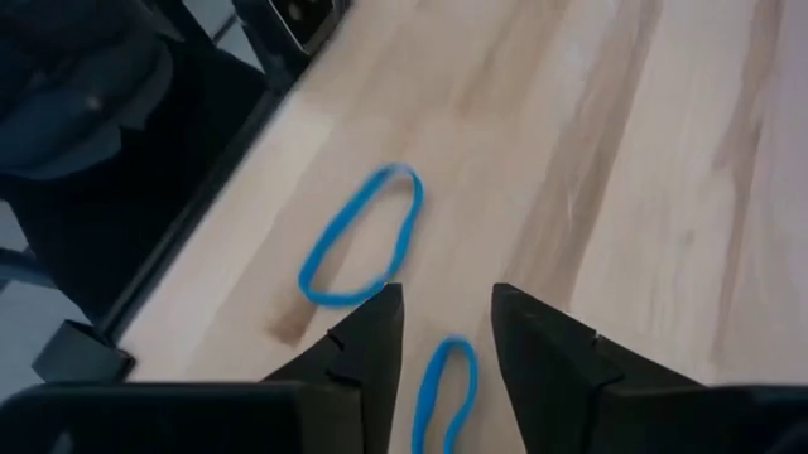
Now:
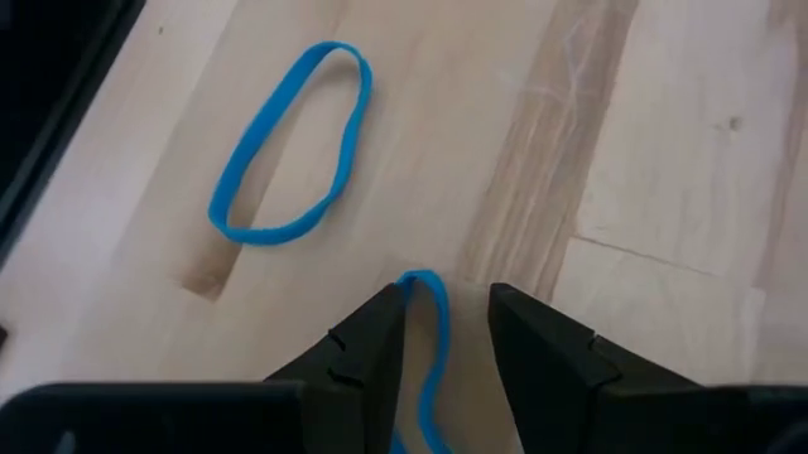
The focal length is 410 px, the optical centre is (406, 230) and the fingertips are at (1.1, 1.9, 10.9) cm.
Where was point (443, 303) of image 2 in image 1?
[472, 362]
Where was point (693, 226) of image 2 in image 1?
[660, 311]
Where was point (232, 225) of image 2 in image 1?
[313, 289]
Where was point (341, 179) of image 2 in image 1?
[396, 259]
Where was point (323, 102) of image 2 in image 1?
[388, 206]
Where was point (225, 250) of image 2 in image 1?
[305, 310]
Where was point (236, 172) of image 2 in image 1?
[320, 250]
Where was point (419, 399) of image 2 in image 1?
[446, 434]
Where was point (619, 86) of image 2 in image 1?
[603, 209]
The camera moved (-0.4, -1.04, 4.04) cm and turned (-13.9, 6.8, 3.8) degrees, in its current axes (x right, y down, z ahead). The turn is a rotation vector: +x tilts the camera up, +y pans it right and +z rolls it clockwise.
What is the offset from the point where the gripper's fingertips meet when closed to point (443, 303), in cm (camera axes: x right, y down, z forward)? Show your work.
In image 1: (472, 362)
Lens distortion: small
With the camera's turn undone = (472, 362) rotated by (13.9, -6.8, -3.8) degrees = (426, 255)
Disparity in y = 255 - 303 = -48 px
Pixels from centre = 255 - 230 = 25 px
Depth = (focal length × move down - pixels from centre × move ahead) / disparity = (410 × (-1.04) - 25 × 4.04) / (-48) = (-426.4 - 101) / (-48) = -527.4 / (-48) = 11.0 cm
Right of the camera = (x - centre x) × depth / focal length = (443 - 406) × 11.0 / 410 = 1.0 cm
Down from the camera = (y - centre y) × depth / focal length = (303 - 230) × 11.0 / 410 = 2.0 cm
Offset = (right, down, depth) - fingertips = (1.0, 2.0, 11.0) - (1.1, 1.9, 10.9) = (-0.1, 0.1, 0.1) cm
Between the fingers? yes
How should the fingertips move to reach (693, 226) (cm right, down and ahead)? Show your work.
In image 1: (660, 311)
Lens distortion: small
With the camera's turn undone = (660, 311) rotated by (13.9, -6.8, -3.8) degrees = (595, 194)
Disparity in x = 595 - 693 = -98 px
Pixels from centre = 595 - 406 = 189 px
Depth = (focal length × move right - pixels from centre × move ahead) / disparity = (410 × (-0.4) - 189 × 4.04) / (-98) = (-164 - 763.56) / (-98) = -927.56 / (-98) = 9.5 cm
Right of the camera = (x - centre x) × depth / focal length = (693 - 406) × 9.5 / 410 = 6.7 cm
Down from the camera = (y - centre y) × depth / focal length = (226 - 230) × 9.5 / 410 = -0.1 cm
Offset = (right, down, depth) - fingertips = (6.7, -0.1, 9.5) - (1.1, 1.9, 10.9) = (5.6, -2.0, -1.4) cm
Between the fingers? no
